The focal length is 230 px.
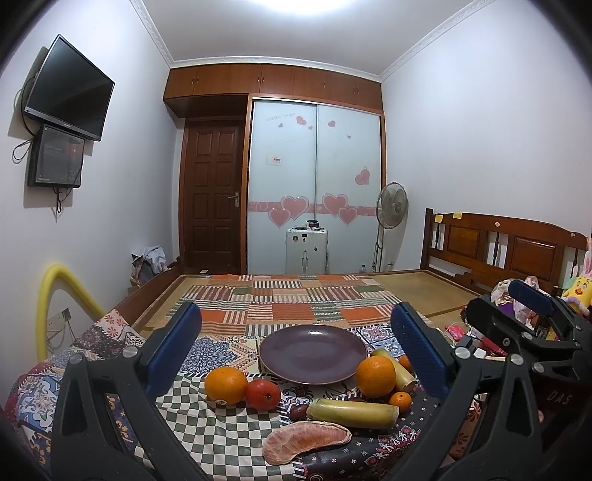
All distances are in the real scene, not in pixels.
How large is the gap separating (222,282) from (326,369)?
1104mm

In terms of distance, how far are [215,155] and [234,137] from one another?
33.7cm

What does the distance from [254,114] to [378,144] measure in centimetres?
141.3

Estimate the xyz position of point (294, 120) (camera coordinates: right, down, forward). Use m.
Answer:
(-0.026, -1.248, 2.182)

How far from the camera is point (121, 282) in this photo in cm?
142.6

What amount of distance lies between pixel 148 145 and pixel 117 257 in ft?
3.84

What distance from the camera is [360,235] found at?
2418 millimetres

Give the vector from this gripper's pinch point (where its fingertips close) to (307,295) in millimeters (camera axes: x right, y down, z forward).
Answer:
(58, 267, 1060)

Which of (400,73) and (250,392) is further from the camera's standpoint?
(400,73)

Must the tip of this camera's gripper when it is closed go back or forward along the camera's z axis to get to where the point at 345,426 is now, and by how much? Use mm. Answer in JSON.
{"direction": "forward", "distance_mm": 74}

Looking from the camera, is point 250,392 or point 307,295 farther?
point 307,295

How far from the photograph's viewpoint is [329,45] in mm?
1699

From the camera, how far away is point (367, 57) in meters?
1.82

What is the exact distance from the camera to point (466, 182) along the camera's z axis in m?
1.23

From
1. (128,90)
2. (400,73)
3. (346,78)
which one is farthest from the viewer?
(346,78)

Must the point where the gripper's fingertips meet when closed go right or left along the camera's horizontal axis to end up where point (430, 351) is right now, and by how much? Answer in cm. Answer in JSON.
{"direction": "right", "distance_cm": 5.4}

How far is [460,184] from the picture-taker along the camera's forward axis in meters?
1.29

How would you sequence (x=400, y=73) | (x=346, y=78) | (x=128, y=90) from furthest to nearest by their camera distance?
(x=346, y=78)
(x=400, y=73)
(x=128, y=90)

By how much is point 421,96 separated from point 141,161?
268.6cm

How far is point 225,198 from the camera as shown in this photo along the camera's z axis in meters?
2.74

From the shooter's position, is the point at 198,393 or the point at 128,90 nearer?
the point at 198,393

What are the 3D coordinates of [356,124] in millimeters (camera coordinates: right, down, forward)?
(669, -1272, 2263)

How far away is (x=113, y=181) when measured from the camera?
1.27m

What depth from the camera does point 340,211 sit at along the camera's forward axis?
2.36 m

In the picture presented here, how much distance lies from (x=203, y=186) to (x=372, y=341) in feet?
9.09

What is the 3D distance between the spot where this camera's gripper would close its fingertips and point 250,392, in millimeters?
209

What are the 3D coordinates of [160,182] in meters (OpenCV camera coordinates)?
(-1.559, -0.645, 2.219)
